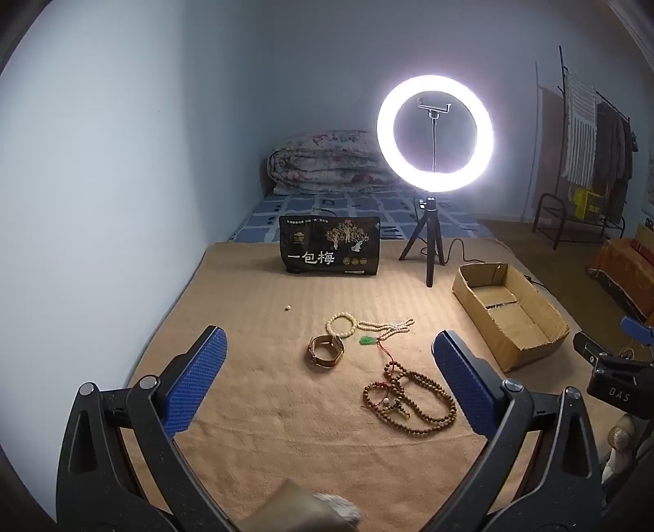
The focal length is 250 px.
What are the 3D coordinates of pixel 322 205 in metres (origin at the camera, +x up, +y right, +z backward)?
(0.236, -0.023, -1.122)

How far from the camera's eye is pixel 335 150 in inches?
46.36

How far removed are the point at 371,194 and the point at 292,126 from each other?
31.30 inches

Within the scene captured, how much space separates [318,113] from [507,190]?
1694mm

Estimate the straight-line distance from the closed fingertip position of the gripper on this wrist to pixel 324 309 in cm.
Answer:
37.9

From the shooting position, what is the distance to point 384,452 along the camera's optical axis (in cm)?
24.7

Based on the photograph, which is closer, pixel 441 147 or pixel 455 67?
pixel 441 147

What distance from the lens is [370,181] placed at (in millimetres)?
1283

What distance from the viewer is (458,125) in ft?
1.413

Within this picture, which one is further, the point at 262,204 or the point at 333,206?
the point at 262,204

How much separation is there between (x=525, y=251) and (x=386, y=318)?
1.574 metres

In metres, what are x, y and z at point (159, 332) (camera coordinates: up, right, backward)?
(-0.153, -0.349, -0.422)

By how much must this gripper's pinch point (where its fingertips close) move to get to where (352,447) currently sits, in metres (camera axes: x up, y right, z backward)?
(-0.209, 0.032, -0.127)

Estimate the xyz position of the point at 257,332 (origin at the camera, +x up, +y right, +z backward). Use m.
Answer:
(-0.139, -0.131, -0.447)

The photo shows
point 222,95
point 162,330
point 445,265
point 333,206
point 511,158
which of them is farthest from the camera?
point 511,158

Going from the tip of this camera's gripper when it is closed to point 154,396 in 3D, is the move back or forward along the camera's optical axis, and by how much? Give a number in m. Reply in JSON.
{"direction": "back", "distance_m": 0.071}

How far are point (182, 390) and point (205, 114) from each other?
79.2cm

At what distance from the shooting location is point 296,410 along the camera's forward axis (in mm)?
309

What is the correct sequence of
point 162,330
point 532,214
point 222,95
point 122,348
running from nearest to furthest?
point 122,348
point 162,330
point 222,95
point 532,214

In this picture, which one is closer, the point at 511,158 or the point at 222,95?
the point at 222,95

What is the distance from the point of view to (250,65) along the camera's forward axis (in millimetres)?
898

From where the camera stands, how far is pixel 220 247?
0.718 metres

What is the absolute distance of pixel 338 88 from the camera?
1.410 meters

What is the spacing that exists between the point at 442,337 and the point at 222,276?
0.603m

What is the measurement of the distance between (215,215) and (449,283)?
719mm

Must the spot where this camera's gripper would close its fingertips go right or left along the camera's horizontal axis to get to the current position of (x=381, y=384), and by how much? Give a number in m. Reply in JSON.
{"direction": "right", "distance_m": 0.080}

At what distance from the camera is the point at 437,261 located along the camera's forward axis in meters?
0.659
